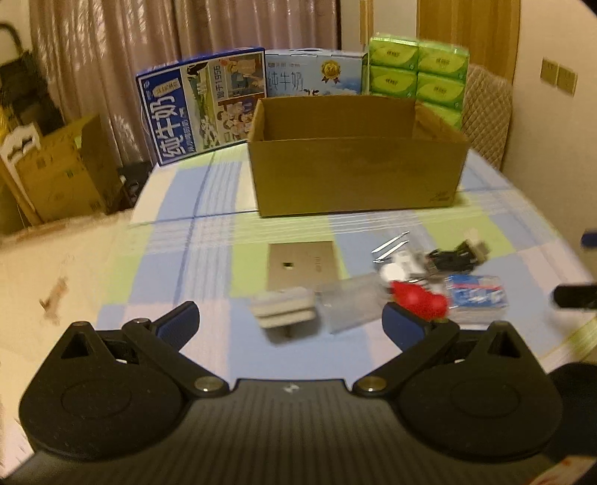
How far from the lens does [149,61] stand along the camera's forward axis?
1.188m

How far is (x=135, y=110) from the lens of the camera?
1376mm

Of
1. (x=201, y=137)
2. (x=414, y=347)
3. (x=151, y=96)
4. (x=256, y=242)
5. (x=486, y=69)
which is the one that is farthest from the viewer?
(x=486, y=69)

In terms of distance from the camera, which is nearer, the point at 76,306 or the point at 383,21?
the point at 76,306

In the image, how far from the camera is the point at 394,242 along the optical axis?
38.4cm

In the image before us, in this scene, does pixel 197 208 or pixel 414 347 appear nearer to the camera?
pixel 414 347

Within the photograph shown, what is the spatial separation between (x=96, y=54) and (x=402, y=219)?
1.787 metres

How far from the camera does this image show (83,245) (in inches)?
32.23

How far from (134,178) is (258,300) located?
5.057ft

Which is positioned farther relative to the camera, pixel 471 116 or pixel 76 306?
pixel 471 116

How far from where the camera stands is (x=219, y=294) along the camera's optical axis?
33.5 centimetres

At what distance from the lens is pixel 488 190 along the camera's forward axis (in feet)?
1.523

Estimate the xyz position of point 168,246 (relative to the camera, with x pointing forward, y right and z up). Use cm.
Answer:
(40.4, -19.3, -1.6)

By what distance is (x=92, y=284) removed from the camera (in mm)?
683

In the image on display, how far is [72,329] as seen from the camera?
7.1 cm

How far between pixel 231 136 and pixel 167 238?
0.311 m

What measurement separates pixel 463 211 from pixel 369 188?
190 mm

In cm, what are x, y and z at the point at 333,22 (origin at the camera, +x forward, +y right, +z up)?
(119.0, 22.7, 117.9)

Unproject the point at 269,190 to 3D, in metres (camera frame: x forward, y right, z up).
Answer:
(0.400, -0.033, 0.066)

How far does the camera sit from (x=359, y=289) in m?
0.310

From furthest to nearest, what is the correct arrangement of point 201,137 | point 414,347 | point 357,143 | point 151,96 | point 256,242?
point 201,137 > point 151,96 > point 256,242 > point 357,143 > point 414,347

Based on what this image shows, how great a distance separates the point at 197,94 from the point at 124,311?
0.445 m

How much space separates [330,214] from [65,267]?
0.934 m
